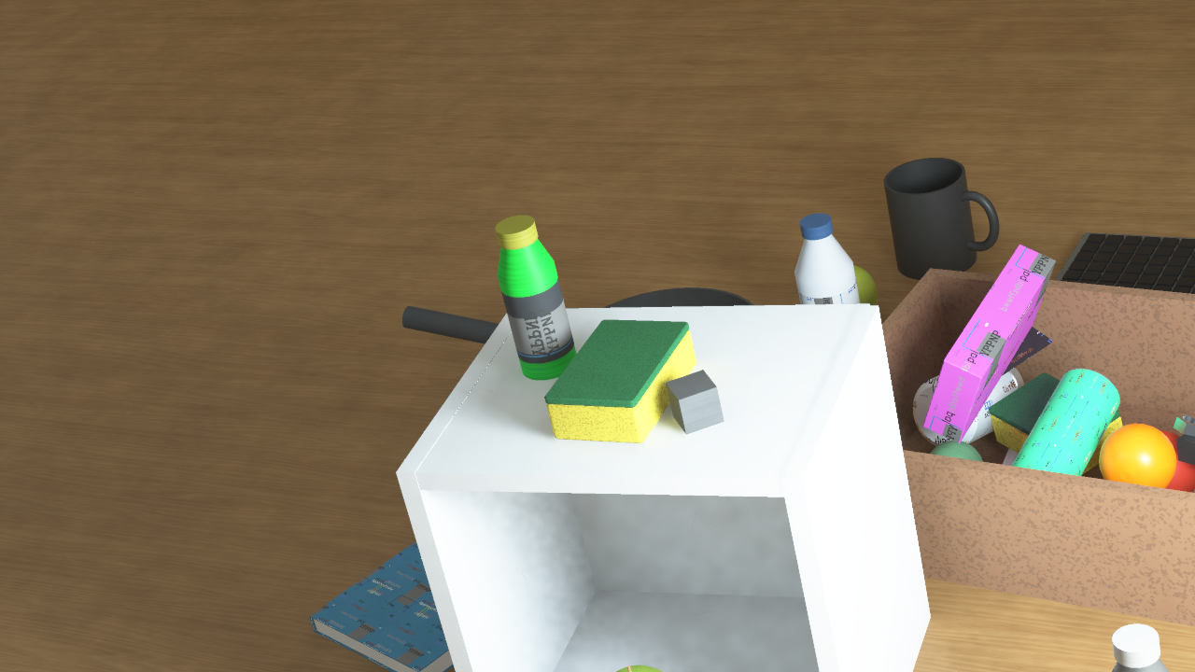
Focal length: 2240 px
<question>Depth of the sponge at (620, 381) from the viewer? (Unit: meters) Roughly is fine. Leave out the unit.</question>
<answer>1.6</answer>
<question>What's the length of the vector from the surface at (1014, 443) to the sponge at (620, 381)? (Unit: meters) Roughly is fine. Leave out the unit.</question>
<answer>0.5</answer>
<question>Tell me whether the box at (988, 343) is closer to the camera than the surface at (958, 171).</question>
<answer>Yep.</answer>
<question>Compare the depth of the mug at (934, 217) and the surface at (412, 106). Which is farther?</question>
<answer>surface at (412, 106)</answer>
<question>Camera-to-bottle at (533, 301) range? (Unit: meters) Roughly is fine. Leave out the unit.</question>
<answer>1.7</answer>
